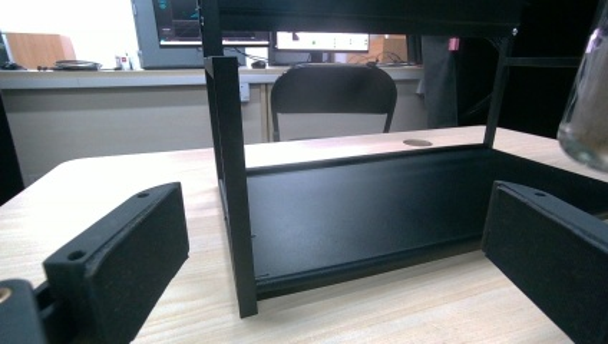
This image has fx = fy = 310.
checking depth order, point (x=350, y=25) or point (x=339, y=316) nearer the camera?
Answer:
Point (x=339, y=316).
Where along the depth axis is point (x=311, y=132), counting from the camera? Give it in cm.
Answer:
163.9 cm.
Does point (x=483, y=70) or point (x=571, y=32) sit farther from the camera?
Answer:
Point (x=483, y=70).
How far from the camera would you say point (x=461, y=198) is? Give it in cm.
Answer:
33.5 cm.
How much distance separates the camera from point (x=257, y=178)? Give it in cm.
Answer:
39.5 cm.
